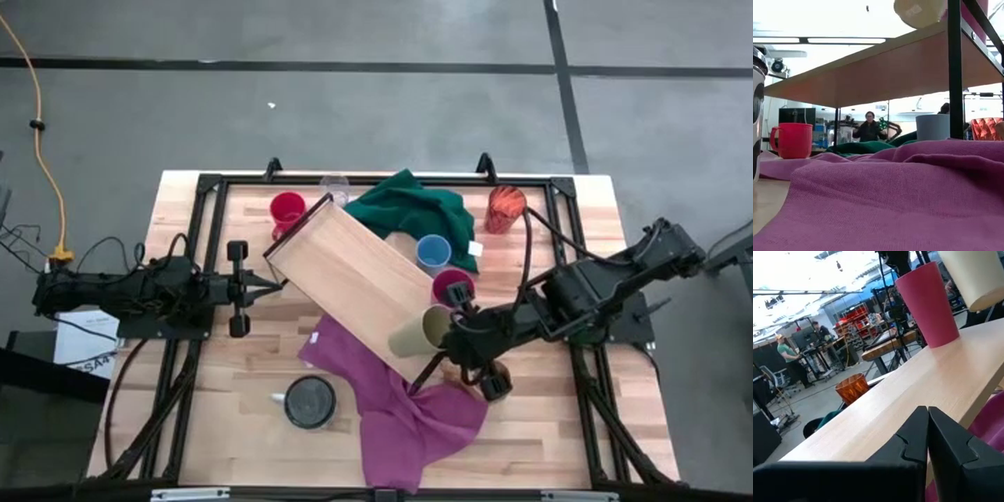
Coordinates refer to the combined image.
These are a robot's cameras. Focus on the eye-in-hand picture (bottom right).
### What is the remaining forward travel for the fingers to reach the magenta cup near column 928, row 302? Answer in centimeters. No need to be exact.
30 centimeters.

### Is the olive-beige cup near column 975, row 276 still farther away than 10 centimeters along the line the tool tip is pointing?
Yes.

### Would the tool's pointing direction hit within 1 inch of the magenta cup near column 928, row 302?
No.

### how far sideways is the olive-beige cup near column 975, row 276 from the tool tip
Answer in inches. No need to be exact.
Right 3 inches.

